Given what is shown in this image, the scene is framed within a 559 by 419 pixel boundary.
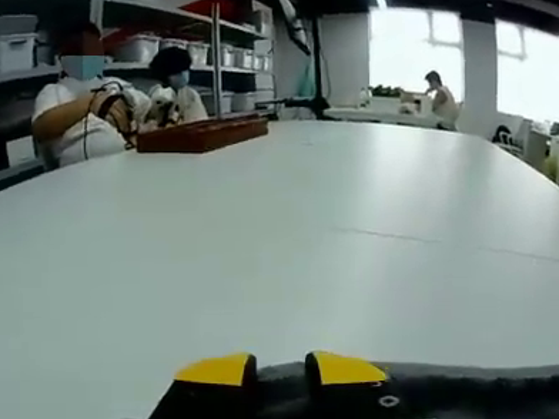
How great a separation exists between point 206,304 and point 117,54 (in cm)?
272.4

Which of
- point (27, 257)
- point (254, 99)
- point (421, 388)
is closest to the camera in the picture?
point (421, 388)

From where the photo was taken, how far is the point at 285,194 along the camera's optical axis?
0.363 metres

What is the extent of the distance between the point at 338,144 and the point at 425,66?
16.842 ft

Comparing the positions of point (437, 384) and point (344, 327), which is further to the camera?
point (344, 327)

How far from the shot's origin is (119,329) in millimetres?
148

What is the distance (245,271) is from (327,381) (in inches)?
5.26

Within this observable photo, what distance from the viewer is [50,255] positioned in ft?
0.741

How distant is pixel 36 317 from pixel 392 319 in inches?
9.12

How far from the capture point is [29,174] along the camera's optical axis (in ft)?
5.609

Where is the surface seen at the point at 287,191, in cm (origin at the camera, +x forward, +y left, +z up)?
(37.3, -1.0, 2.2)

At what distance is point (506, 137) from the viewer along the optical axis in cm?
389.9

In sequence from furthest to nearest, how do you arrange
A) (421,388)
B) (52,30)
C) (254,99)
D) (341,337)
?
(254,99) > (52,30) > (341,337) > (421,388)

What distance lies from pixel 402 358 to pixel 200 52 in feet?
10.823

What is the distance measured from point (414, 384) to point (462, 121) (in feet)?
18.908

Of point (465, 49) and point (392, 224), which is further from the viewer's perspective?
point (465, 49)

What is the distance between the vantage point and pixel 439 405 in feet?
0.289

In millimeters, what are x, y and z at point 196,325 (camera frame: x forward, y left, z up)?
(155, 47, -65)

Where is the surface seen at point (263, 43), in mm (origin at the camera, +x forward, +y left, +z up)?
(4180, 247, 2581)

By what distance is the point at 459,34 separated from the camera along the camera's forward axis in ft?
13.331

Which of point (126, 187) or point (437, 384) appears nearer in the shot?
point (437, 384)

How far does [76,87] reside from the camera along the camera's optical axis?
3.068 ft

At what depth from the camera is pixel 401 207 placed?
1.037ft
